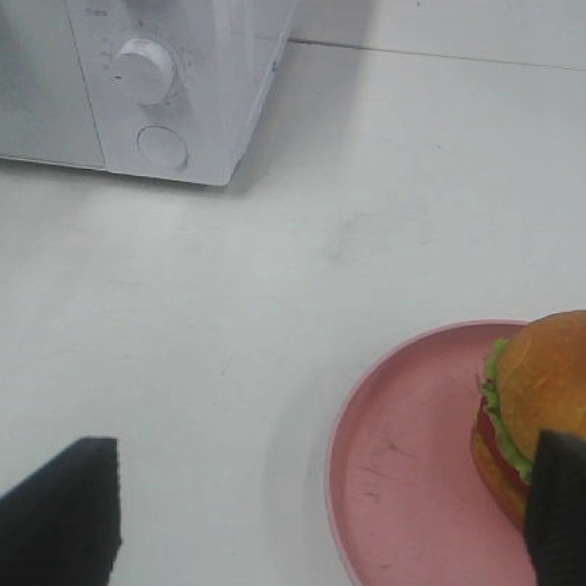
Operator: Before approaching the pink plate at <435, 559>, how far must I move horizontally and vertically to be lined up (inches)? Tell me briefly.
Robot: Shift 2.3in right and 7.1in down.
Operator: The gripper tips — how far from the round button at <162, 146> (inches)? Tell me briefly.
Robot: The gap is 16.9in.
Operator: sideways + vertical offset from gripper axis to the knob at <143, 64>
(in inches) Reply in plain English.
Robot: 4.1in left and 1.9in up to line up with the knob at <143, 64>.
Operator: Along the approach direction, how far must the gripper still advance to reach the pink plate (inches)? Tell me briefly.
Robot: Estimated 7.5in.
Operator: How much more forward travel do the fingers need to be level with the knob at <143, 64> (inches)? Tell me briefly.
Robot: 14.5in along the approach axis.
